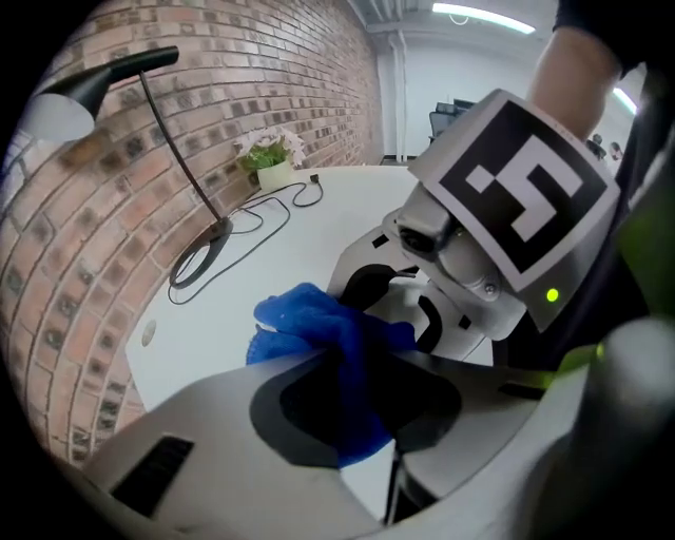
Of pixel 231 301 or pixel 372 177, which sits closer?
pixel 231 301

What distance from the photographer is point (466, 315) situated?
0.072 meters

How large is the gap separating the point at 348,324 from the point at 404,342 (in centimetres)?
4.9

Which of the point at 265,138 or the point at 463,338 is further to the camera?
the point at 265,138

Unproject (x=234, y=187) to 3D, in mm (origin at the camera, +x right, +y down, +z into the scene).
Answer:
(-362, -237, 402)

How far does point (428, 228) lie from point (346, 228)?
0.221m

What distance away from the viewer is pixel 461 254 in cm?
6.9

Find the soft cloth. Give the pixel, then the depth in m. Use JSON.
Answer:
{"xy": [316, 327], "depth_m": 0.106}

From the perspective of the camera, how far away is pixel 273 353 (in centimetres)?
9.5

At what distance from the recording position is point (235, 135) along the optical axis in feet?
1.134

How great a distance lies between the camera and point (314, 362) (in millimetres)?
78

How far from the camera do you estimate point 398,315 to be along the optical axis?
0.166 meters

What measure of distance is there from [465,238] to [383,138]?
364.3 centimetres

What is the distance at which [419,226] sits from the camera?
67 millimetres

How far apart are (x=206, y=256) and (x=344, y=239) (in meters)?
0.281

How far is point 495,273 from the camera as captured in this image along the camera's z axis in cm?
6.0

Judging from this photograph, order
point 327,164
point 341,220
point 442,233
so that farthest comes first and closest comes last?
point 327,164, point 341,220, point 442,233

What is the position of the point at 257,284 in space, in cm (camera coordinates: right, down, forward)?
(-13.7, 3.1, 21.4)
